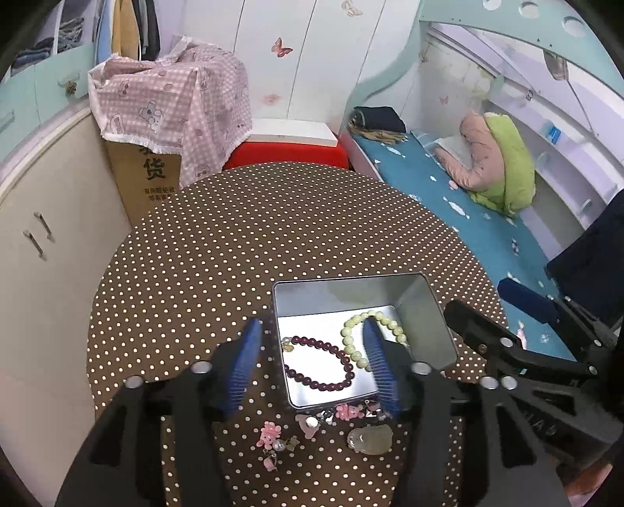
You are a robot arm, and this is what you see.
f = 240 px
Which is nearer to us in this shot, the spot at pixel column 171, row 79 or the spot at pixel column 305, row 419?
spot at pixel column 305, row 419
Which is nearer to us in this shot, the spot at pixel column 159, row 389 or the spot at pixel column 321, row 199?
spot at pixel column 159, row 389
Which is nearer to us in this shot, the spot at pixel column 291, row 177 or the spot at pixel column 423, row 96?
spot at pixel column 291, row 177
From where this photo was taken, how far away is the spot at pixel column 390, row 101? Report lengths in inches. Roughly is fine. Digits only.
54
